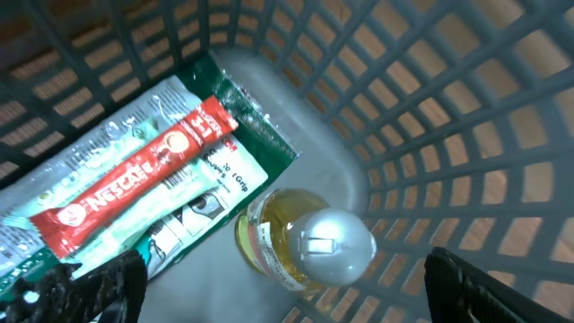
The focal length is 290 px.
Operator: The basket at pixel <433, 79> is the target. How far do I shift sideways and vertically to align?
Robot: Just 3.8 in right and 1.5 in up.
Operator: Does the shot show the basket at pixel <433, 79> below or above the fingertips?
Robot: In the shot, the basket at pixel <433, 79> is above the fingertips.
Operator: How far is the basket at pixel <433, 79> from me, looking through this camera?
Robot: Roughly 7.4 in.
